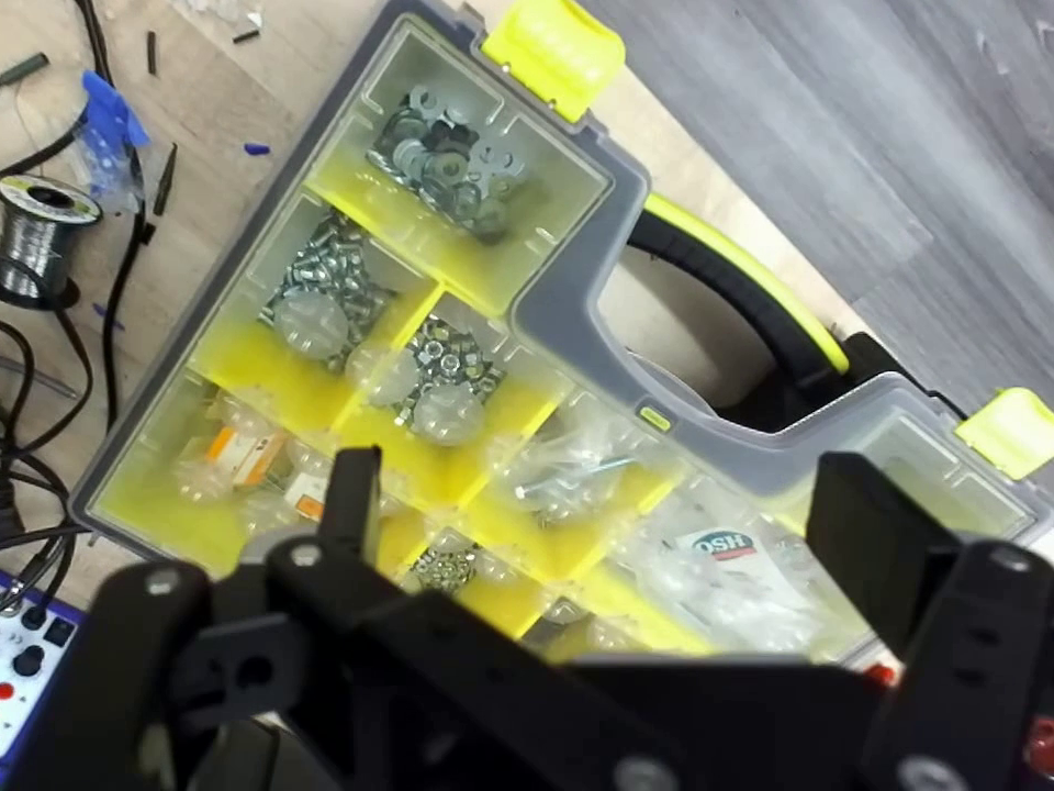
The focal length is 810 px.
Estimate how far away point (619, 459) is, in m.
0.43
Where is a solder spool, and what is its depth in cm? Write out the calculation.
Pixel: (48, 210)
Edge pixels: (19, 305), (54, 180)
Size in pixels = √((54 - 19)² + (305 - 180)²) = 130 px
Actual size ≈ 7.1 cm
Distance from the camera = focal length × actual size / size in pixels = 810 × 7.1 / 130 = 44.2 cm
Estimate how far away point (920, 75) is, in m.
1.29
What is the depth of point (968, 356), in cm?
150.5
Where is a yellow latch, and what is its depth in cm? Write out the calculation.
Pixel: (1015, 432)
Edge pixels: (985, 405), (1049, 461)
Size in pixels = √((1049 - 985)² + (461 - 405)²) = 85 px
Actual size ≈ 4.3 cm
Distance from the camera = focal length × actual size / size in pixels = 810 × 4.3 / 85 = 41.0 cm
